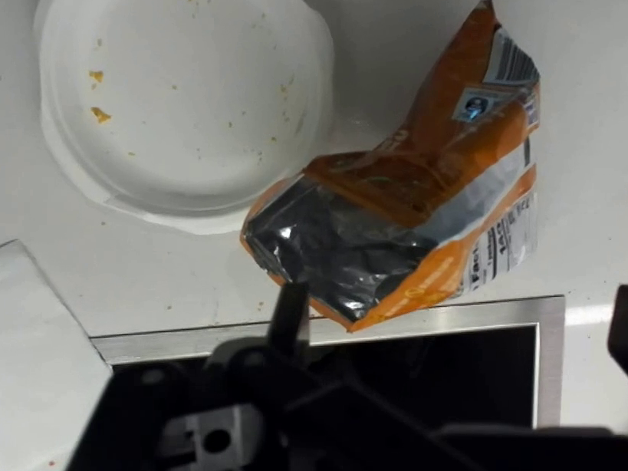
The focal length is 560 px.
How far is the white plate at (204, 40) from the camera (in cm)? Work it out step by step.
Actual span ≈ 14.0 cm
Edges: (42, 101), (331, 101)
Apparent span = 331 - 42 = 289 px
Distance = focal length × actual span / apparent span = 560 × 14.0 / 289 = 27.1 cm
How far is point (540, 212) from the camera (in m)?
0.322
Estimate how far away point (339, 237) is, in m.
0.197
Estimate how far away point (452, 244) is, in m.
0.177
